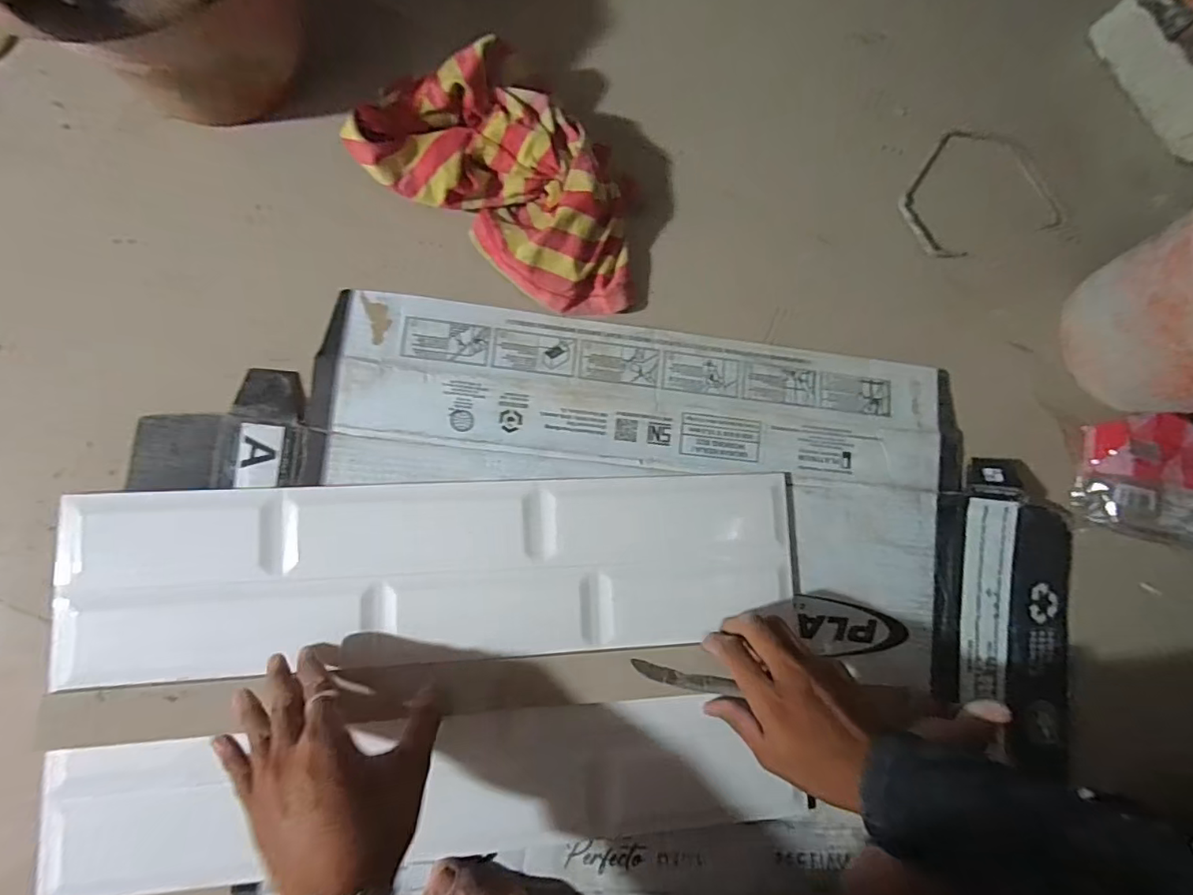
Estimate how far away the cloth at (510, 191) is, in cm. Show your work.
Opposite edges: (407, 82), (627, 310)
Real size ≈ 27.8 cm
Size in pixels = sqrt((627 - 407)^2 + (310 - 82)^2) = 317 px
Focal length ≈ 540 px
Distance = focal length * real size / size in pixels = 540 * 27.8 / 317 = 47.4 cm
